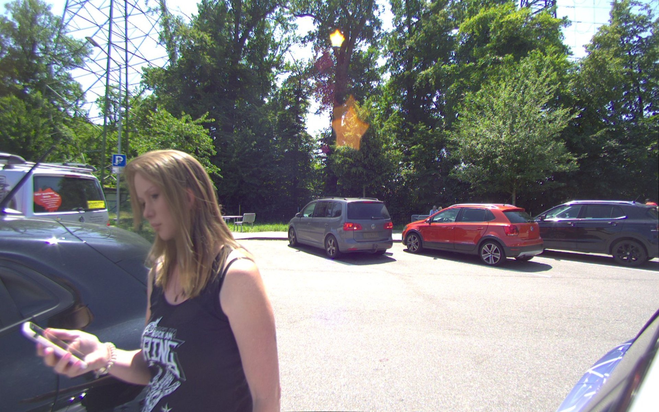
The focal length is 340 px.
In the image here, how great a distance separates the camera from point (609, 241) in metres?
8.73

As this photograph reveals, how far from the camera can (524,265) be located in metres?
8.16

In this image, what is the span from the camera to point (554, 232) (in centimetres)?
964

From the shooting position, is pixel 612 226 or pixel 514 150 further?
pixel 514 150

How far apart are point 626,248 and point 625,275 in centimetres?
184

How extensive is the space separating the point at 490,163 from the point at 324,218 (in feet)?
40.5

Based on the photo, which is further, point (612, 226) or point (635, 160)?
point (635, 160)

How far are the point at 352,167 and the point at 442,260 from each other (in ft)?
32.9

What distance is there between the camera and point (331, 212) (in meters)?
9.44

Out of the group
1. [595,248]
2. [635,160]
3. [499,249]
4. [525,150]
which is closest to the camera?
[499,249]

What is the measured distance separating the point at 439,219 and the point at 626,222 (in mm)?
4401

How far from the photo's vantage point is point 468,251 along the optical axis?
29.0 ft

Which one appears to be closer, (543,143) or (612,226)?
(612,226)

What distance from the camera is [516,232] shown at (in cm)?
798

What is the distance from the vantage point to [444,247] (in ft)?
30.8

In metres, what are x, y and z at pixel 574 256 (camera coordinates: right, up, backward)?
(7.04, -1.49, -9.61)

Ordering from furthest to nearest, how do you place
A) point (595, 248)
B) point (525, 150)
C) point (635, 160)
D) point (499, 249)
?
point (635, 160)
point (525, 150)
point (595, 248)
point (499, 249)

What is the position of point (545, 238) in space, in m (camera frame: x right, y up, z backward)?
(5.45, -0.87, -8.44)

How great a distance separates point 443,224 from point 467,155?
1036cm

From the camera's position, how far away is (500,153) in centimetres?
1925

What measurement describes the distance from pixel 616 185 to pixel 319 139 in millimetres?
19196

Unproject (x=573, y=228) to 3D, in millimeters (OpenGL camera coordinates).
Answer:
(6820, -700, -9374)

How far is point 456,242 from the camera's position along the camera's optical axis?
910 cm
